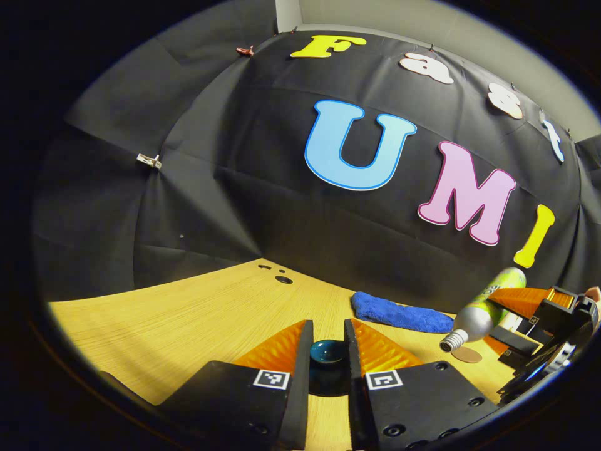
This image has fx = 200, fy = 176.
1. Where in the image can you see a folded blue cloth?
399,314
